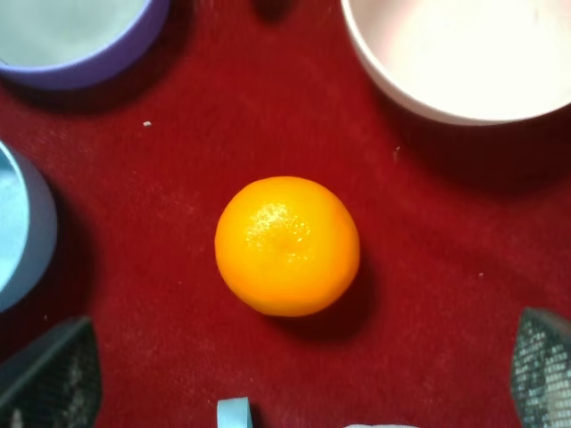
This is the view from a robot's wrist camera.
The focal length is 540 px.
Does the orange at pixel <287, 245> stretch wider than 7in? Yes or no?

no

What is the true 3D distance from the orange at pixel <287, 245> to the pink bowl at pixel <455, 62> (inches)?

6.8in

Which is further off, the orange at pixel <287, 245> or the pink bowl at pixel <455, 62>?

the pink bowl

